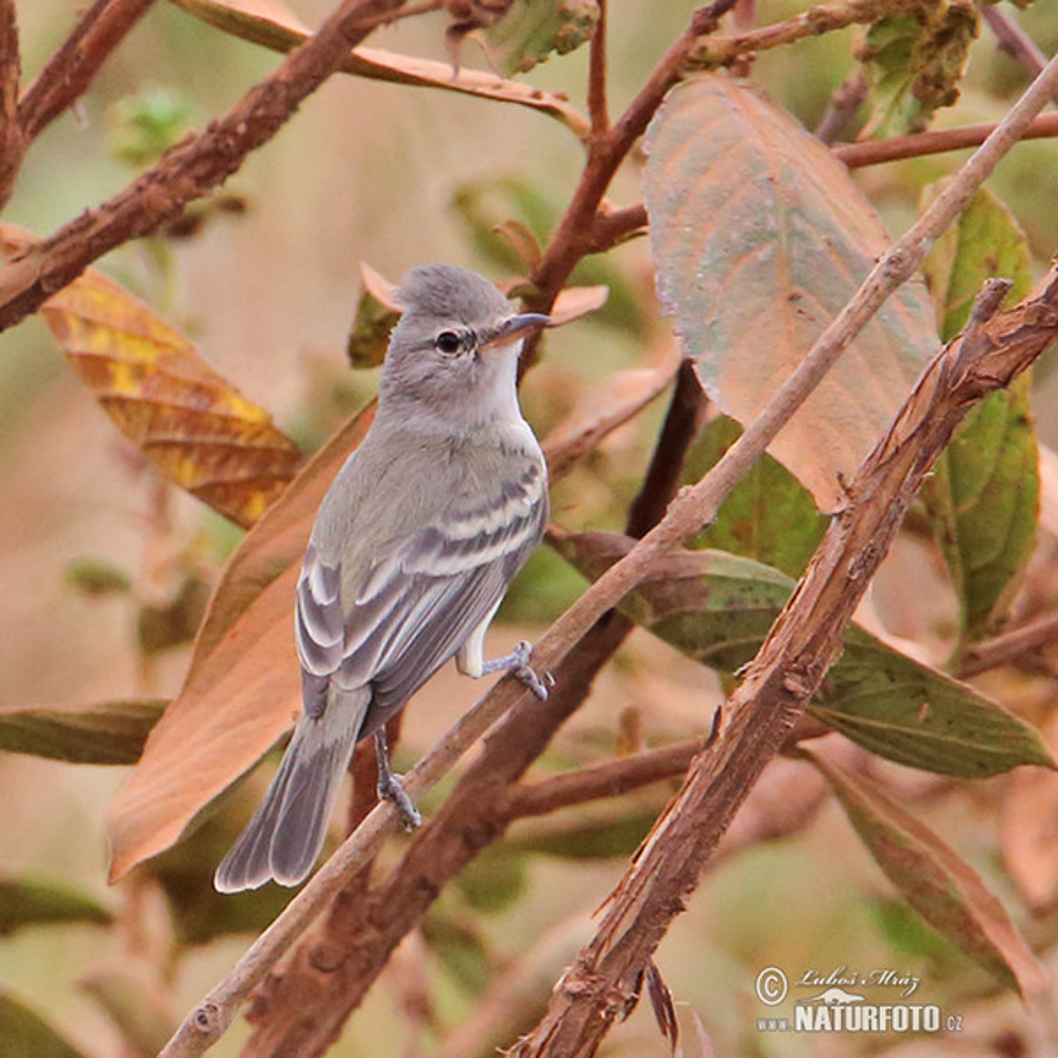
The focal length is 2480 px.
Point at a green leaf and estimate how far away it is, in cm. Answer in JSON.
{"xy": [849, 692], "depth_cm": 33.4}
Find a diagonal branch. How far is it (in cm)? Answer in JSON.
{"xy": [466, 810], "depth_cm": 36.6}
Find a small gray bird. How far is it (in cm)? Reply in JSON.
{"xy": [404, 556], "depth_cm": 39.3}
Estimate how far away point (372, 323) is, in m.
0.384
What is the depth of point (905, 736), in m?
0.338
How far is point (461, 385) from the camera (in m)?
0.452
